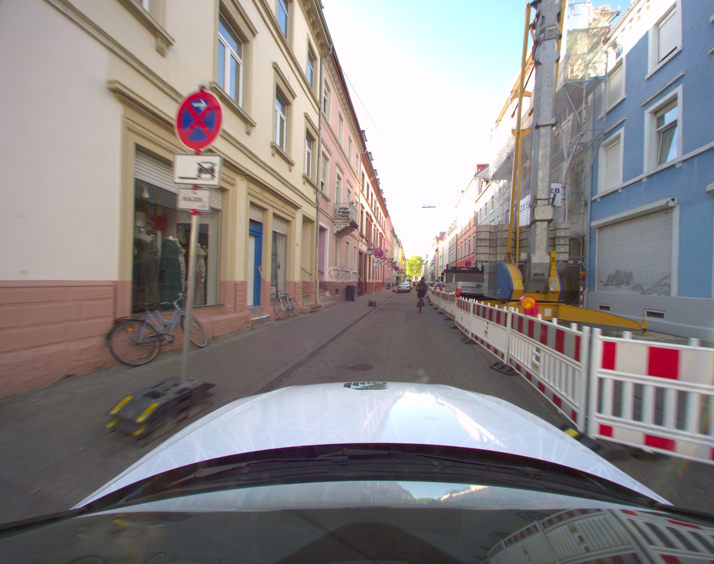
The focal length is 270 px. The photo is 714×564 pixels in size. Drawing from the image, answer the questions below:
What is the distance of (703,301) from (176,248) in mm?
13049

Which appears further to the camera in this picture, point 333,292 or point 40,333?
point 333,292

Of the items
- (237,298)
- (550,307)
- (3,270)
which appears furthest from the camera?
(550,307)

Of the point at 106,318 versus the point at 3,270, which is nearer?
the point at 3,270

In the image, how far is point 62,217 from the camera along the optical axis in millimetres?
3381

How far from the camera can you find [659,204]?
8092 mm

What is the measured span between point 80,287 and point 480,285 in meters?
13.4

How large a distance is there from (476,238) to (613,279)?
5.26 m

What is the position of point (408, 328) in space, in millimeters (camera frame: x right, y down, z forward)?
(1446, 1482, 8337)

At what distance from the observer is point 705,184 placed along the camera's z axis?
22.2ft

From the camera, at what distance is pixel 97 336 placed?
3.70 m

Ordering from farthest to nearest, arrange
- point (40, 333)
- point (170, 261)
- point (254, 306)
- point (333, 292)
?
point (333, 292)
point (254, 306)
point (170, 261)
point (40, 333)

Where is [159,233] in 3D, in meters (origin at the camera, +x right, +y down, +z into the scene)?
(-4.92, -1.11, 6.49)

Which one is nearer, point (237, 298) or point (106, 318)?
point (106, 318)

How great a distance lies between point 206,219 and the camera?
662cm

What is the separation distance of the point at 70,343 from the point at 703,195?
13.6m

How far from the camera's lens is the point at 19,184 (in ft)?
9.94

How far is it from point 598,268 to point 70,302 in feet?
50.8

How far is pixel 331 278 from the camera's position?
1478 cm

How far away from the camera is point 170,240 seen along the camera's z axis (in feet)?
18.7

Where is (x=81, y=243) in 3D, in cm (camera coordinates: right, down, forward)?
(-379, -49, 361)

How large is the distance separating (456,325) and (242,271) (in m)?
6.69

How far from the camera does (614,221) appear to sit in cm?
1015
